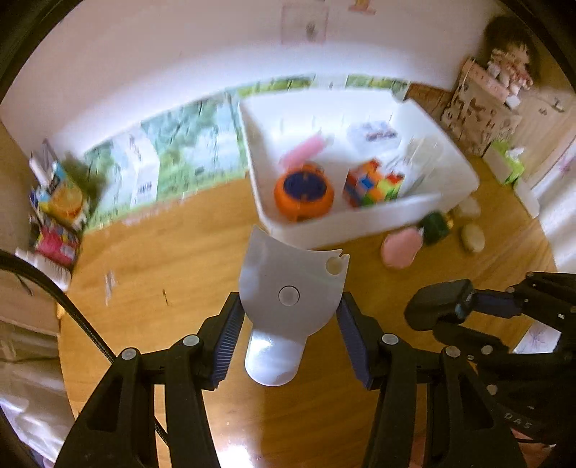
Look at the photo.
What depth would a depth sensor at the camera report for the point at (332, 94) in cm? 30.7 cm
depth of the grey scraper at pixel (290, 288)
In cm, please. 10.8 cm
Judging from the image, how far is the point at (203, 117) from the grey scraper at pixel (290, 288) in cm? 33.6 cm
what is distance of the point at (446, 238) to the camera
In cm, please. 27.9 cm
How far back from the lens is the point at (340, 70) in cm? 28.8 cm
Compute the depth of the point at (331, 324) in camera coordinates. In cm, please. 23.6 cm
Guess how far the point at (203, 117) is from the lens. In cm, please. 30.7 cm
Please compare the point at (453, 148) and the point at (370, 101) and say which is nearer to the camera. The point at (453, 148)
